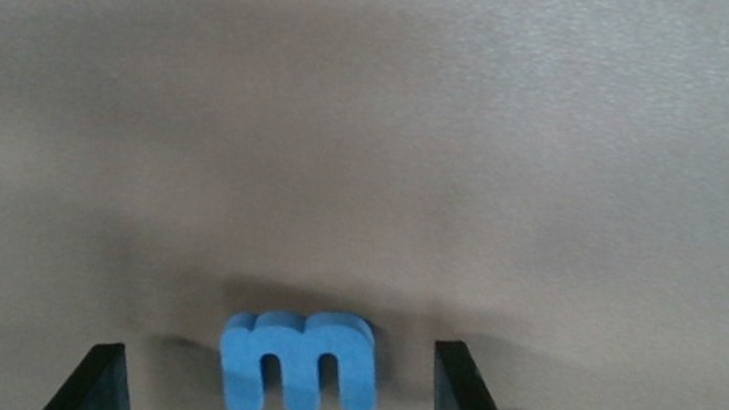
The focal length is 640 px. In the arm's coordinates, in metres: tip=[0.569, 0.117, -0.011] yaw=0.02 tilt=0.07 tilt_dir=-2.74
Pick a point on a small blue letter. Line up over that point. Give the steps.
Small blue letter: at (290, 336)
Spot straight below the gripper: (279, 364)
Gap right in the image ≈ 0.004 m
Gap up in the image ≈ 0.013 m
Image right, in the arm's axes = (cos(yaw), sin(yaw)) = (cos(0.02), sin(0.02)) = (1.000, 0.020)
Image up, in the arm's axes = (-sin(yaw), cos(yaw)) = (-0.020, 1.000)
Move = gap right × image right + gap up × image up = 0.004 × (1.000, 0.020) + 0.013 × (-0.020, 1.000) = (0.004, 0.013) m
New position = tip + move = (0.569, 0.117) + (0.004, 0.013) = (0.573, 0.130) m
Distance to move = √(0.004² + 0.013²) = 0.014 m
Lined up before the move (within 0.02 m)? 0.014 < 0.02, so yes
